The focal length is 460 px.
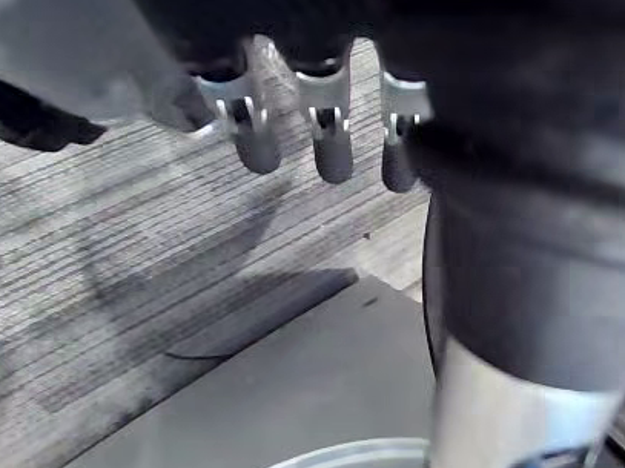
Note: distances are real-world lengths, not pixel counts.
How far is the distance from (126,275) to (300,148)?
0.687 ft

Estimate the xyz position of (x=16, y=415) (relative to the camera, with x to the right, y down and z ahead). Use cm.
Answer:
(-26.9, 16.8, 46.9)

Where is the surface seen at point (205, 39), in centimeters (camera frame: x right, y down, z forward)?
(-1.8, -3.3, 8.6)

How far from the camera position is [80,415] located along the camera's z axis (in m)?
0.489

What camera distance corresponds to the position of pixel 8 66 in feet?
0.405

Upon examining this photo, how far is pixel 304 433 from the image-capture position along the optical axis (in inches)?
14.68

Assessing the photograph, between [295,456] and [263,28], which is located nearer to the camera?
[263,28]

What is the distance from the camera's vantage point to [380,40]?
0.229 feet

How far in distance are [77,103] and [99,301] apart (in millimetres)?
370

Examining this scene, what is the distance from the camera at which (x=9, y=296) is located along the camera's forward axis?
0.444 metres

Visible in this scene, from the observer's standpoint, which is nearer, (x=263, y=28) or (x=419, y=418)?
(x=263, y=28)

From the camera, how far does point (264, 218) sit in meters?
0.508

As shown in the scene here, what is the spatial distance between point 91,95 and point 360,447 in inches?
11.57

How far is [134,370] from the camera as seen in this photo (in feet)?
1.629

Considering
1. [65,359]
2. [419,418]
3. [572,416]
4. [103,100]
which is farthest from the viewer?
[65,359]

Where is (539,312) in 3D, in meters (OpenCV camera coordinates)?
(0.033, 0.011, 0.062)

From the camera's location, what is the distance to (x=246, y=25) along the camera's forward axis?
0.272ft

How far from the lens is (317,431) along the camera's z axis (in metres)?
0.369

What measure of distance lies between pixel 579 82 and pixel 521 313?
0.109 ft

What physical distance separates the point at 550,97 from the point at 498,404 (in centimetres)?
5.3

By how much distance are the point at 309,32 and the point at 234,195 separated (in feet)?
1.368

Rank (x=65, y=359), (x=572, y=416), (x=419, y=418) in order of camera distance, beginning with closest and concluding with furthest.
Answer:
(x=572, y=416)
(x=419, y=418)
(x=65, y=359)

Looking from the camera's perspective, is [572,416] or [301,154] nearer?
[572,416]
